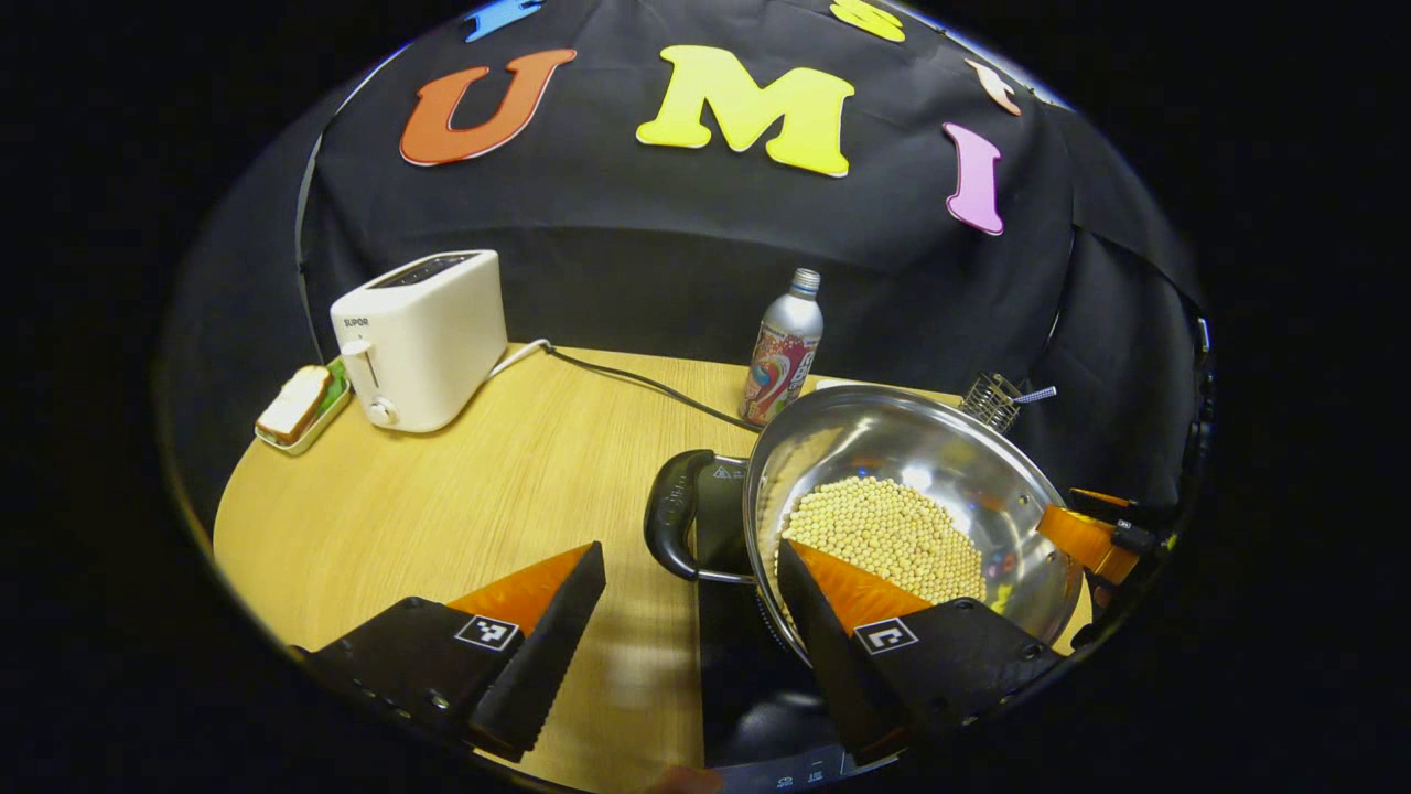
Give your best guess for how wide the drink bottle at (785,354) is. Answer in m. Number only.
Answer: 0.059
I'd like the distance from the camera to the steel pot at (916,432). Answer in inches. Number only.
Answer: 9.7
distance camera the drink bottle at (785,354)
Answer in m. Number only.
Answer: 0.319
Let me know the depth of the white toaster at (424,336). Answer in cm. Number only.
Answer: 22.9
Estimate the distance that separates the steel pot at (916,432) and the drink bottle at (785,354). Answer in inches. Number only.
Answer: 5.6
